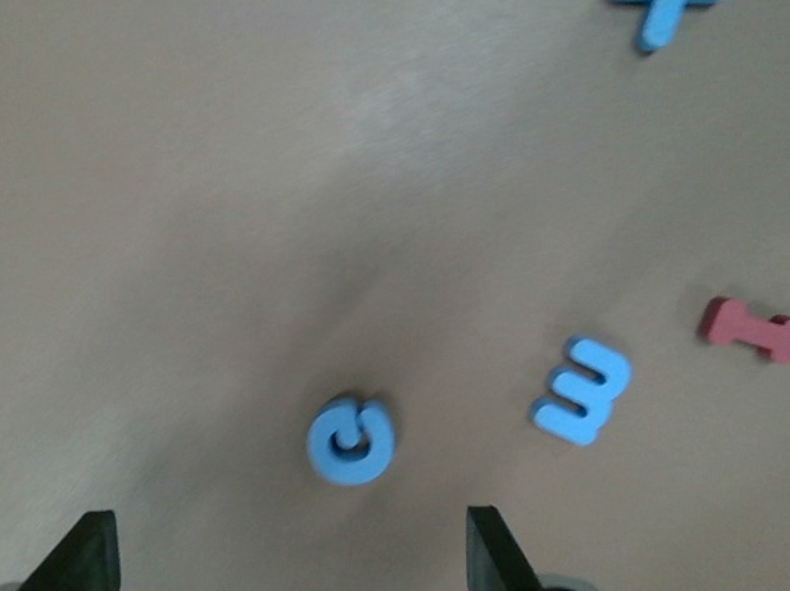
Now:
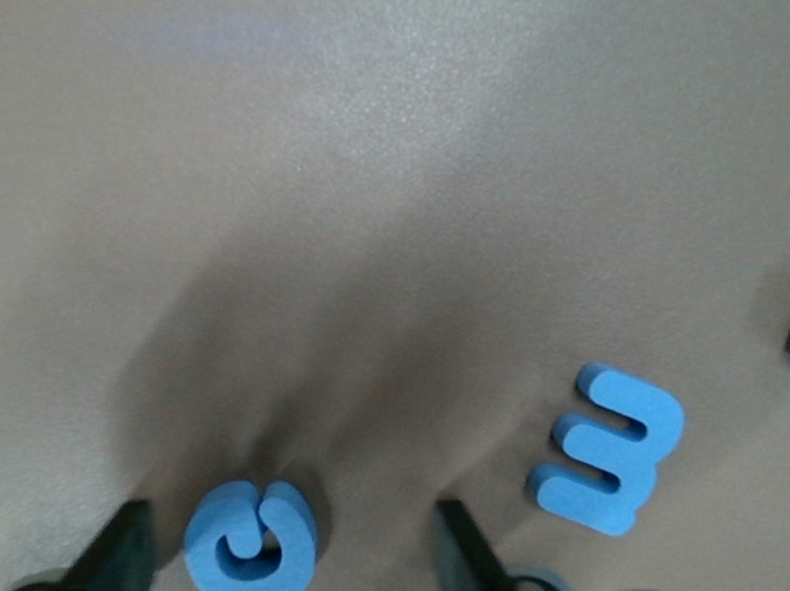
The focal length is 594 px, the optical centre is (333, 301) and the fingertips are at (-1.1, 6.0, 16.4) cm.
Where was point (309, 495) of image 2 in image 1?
[390, 409]
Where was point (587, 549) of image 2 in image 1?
[564, 456]
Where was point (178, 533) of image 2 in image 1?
[300, 429]
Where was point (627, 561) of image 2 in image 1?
[589, 465]
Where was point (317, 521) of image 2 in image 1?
[394, 426]
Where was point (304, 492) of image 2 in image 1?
[388, 407]
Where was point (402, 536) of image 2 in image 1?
[447, 442]
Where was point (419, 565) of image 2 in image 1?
[458, 461]
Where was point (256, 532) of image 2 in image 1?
[355, 431]
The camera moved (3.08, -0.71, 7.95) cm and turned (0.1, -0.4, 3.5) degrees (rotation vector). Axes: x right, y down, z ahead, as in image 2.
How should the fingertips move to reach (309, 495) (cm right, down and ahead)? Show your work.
In image 1: (390, 409)
Lens distortion: small
Without the rotation = (390, 409) rotated by (-0.1, 0.4, -3.5) degrees = (401, 406)
Parallax in x = 401 - 309 = 92 px
Pixels from centre = 401 - 333 = 68 px
Depth = (focal length * move right - pixels from centre * move ahead) / parallax = (594 * 3.08 - 68 * 7.95) / 92 = (1829.52 - 540.6) / 92 = 1288.92 / 92 = 14.0 cm
Right of the camera = (x - centre x) * depth / focal length = (309 - 333) * 14.0 / 594 = -0.6 cm
Down from the camera = (y - centre y) * depth / focal length = (495 - 301) * 14.0 / 594 = 4.6 cm
Offset = (right, down, depth) - fingertips = (-0.6, 4.6, 14.0) - (-1.1, 6.0, 16.4) = (0.5, -1.4, -2.4) cm
Between the fingers? maybe
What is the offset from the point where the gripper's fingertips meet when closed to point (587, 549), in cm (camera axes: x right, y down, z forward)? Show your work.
In image 1: (564, 456)
Lens distortion: small
Without the rotation = (564, 456) rotated by (-0.1, 0.4, -3.5) degrees = (578, 443)
Parallax in y = 443 - 549 = -106 px
Pixels from centre = 443 - 301 = 142 px
Depth = (focal length * move down - pixels from centre * move ahead) / parallax = (594 * (-0.71) - 142 * 7.95) / (-106) = (-421.74 - 1128.9) / (-106) = -1550.64 / (-106) = 14.6 cm
Right of the camera = (x - centre x) * depth / focal length = (587 - 333) * 14.6 / 594 = 6.2 cm
Down from the camera = (y - centre y) * depth / focal length = (549 - 301) * 14.6 / 594 = 6.1 cm
Offset = (right, down, depth) - fingertips = (6.2, 6.1, 14.6) - (-1.1, 6.0, 16.4) = (7.3, 0.1, -1.8) cm
Between the fingers? no
